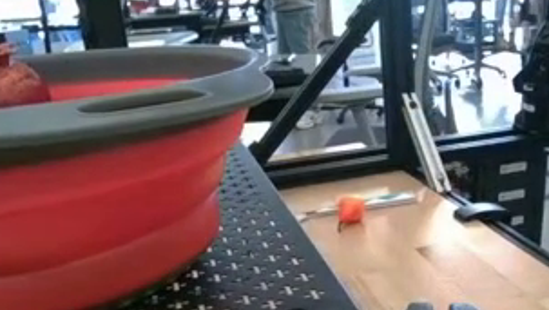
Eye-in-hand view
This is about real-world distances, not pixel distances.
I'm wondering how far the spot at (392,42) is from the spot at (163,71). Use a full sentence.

Measured in 3D, the distance from the spot at (163,71) to the spot at (392,42) is 20 inches.

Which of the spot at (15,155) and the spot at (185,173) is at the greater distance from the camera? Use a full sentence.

Between the spot at (15,155) and the spot at (185,173), the object deeper in the scene is the spot at (185,173).

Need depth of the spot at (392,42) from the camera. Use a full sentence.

The estimated depth of the spot at (392,42) from the camera is 31 inches.

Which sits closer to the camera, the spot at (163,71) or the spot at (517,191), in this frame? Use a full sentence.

Out of the spot at (163,71) and the spot at (517,191), closest to the camera is the spot at (163,71).

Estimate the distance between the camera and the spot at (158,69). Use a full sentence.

The spot at (158,69) has a depth from the camera of 13 inches.

